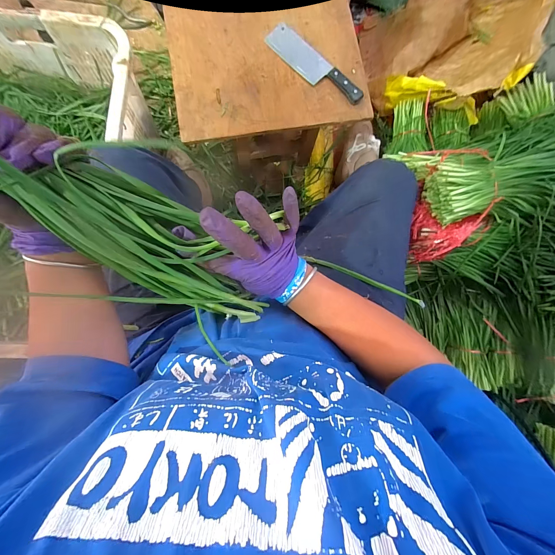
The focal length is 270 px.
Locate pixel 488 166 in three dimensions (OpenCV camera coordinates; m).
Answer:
(0.438, -0.231, 0.572)

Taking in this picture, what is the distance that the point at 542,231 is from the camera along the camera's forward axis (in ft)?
1.953

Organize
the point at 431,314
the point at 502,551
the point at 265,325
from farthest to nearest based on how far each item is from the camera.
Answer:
1. the point at 431,314
2. the point at 265,325
3. the point at 502,551

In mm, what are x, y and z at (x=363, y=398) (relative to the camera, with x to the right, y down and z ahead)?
(67, 95, 213)

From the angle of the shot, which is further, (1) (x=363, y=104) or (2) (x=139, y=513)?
(1) (x=363, y=104)

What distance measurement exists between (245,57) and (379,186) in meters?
0.497

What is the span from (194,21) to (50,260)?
2.438ft

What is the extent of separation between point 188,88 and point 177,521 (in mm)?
779

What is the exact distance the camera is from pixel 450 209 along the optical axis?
1.787 feet

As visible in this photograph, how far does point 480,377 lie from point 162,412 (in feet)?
2.700

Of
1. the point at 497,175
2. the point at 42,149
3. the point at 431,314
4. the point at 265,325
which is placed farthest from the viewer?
the point at 431,314

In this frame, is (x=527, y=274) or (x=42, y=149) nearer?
(x=42, y=149)

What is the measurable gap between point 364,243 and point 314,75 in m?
0.489

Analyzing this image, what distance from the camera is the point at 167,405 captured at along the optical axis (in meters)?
0.203

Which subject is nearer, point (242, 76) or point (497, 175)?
point (497, 175)

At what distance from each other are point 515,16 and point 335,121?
901 mm

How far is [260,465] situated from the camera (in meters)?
0.171

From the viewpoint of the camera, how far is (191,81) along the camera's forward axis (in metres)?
0.650

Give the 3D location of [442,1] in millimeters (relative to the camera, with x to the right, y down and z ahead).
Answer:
(560, -937, 936)

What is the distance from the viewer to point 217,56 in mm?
663

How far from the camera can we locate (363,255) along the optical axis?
427mm

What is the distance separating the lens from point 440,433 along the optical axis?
0.212m

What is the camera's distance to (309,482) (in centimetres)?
15.3
